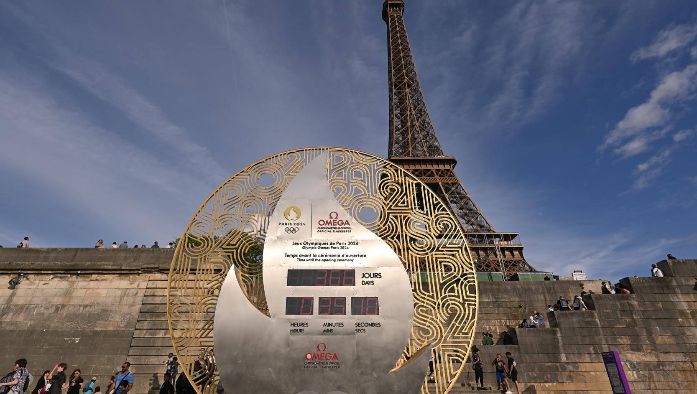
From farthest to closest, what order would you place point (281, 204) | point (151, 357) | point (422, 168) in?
point (422, 168) > point (151, 357) > point (281, 204)

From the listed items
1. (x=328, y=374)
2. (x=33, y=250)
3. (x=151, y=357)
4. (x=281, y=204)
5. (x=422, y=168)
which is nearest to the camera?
(x=328, y=374)

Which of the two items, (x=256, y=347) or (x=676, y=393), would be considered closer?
(x=256, y=347)

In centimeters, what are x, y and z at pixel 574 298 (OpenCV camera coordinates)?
(1013, 458, 1742)

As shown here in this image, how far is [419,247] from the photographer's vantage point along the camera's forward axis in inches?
303

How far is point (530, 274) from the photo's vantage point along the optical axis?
71.0ft

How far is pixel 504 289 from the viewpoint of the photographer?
701 inches

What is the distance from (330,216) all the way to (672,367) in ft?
52.8

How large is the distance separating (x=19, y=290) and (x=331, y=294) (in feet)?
53.3

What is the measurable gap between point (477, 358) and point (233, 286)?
1033 centimetres

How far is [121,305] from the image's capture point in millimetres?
14983

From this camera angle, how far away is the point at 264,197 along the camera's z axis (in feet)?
24.9

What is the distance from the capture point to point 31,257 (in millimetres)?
15888

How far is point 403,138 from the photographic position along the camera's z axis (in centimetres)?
4472

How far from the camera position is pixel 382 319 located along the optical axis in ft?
20.8

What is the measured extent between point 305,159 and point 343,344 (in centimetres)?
366

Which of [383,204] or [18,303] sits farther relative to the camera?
[18,303]

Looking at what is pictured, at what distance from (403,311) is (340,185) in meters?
2.67

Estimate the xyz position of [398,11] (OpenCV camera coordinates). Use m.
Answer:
(7.07, -26.51, 56.27)

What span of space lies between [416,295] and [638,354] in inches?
519

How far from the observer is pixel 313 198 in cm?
722

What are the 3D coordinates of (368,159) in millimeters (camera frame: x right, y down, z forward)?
(405, -764, 8038)

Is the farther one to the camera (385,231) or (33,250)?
(33,250)
